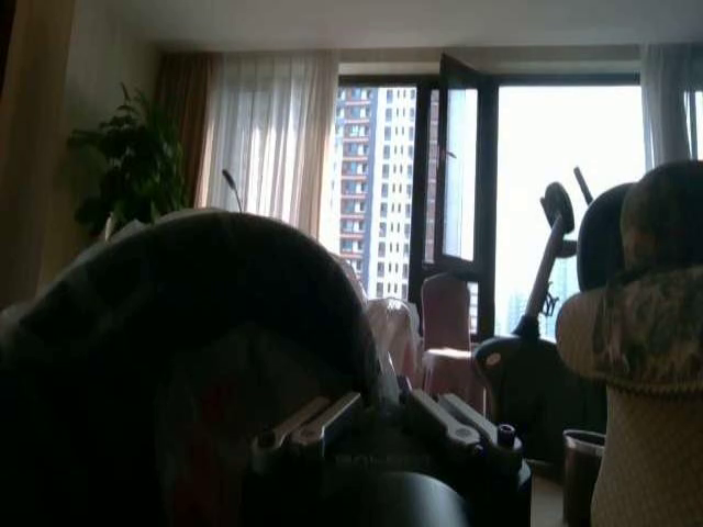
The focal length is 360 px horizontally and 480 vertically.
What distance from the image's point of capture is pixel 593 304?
107.6 centimetres

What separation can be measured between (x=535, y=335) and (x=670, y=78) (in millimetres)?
2302

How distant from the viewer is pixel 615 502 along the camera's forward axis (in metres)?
1.005

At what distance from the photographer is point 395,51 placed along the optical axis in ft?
10.679

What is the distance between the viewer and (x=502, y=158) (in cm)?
327.3

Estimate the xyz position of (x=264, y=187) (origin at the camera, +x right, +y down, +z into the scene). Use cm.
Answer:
(-83.0, -58.0, 331.9)

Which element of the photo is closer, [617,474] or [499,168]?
[617,474]

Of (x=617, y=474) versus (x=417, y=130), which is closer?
(x=617, y=474)

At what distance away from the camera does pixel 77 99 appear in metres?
2.611

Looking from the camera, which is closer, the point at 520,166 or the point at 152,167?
the point at 152,167

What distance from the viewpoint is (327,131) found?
10.648 feet

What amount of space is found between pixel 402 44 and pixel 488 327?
2023 mm

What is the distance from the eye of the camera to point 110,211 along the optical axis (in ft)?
8.017

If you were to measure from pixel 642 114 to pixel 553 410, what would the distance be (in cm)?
231.0

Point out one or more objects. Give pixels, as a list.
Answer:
- dark bin (186,350)

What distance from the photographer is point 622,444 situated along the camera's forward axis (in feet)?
3.277

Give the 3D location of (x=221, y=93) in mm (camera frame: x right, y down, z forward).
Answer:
(-1291, -1294, 3479)

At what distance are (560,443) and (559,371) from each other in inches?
11.71
